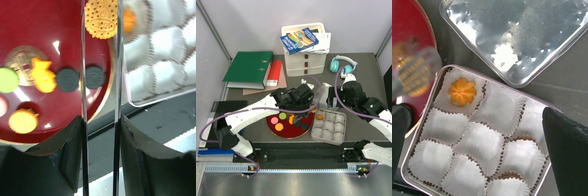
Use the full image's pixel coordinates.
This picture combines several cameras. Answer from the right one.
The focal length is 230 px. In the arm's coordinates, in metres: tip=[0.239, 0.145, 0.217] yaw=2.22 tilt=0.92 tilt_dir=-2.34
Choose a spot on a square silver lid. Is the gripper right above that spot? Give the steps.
Square silver lid: pixel (523, 7)
Going straight down, the gripper lands at: (500, 99)
Gap right in the image ≈ 0.033 m
Gap up in the image ≈ 0.137 m
Image right, in the arm's axes = (cos(yaw), sin(yaw)) = (cos(2.22), sin(2.22)) = (-0.605, 0.797)
Image up, in the arm's axes = (-sin(yaw), cos(yaw)) = (-0.797, -0.605)
Move = gap right × image right + gap up × image up = 0.033 × (-0.605, 0.797) + 0.137 × (-0.797, -0.605) = (-0.129, -0.057) m
Target = tip + move = (0.239, 0.145) + (-0.129, -0.057) = (0.110, 0.088) m
Distance to move = √((-0.129)² + (-0.057)²) = 0.141 m
Lined up (within 0.02 m)? 0.141 ≥ 0.02, so no
